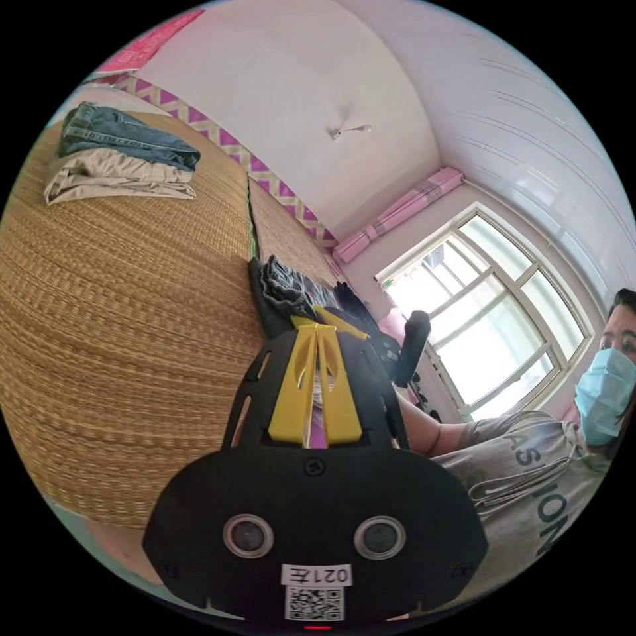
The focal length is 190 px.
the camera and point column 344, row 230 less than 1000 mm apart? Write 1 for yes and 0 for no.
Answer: 0
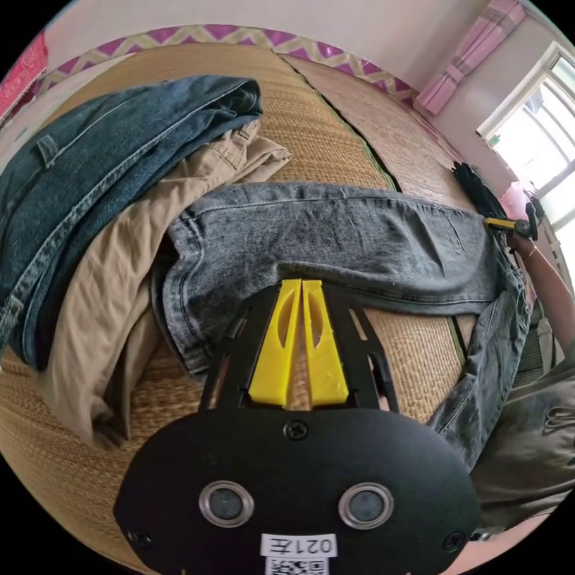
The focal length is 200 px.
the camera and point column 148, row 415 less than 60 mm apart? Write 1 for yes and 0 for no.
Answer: 0
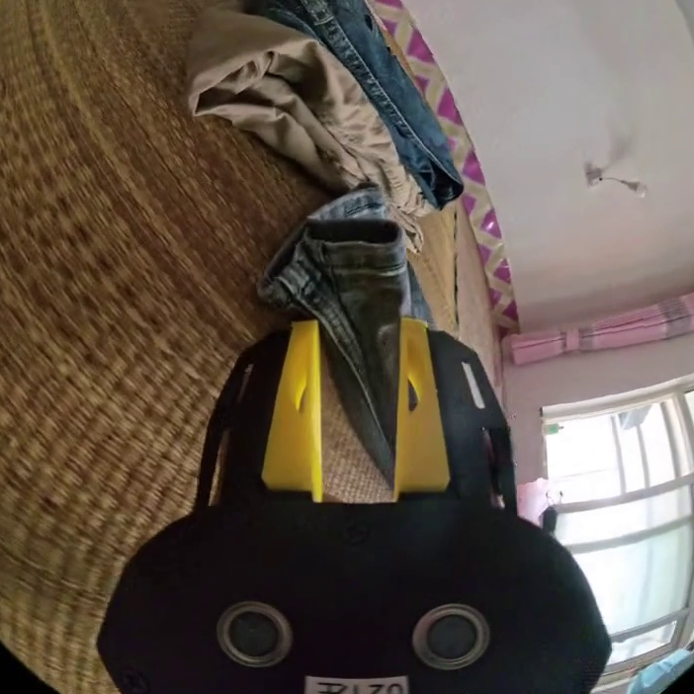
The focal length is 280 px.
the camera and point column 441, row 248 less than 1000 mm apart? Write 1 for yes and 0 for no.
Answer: 1
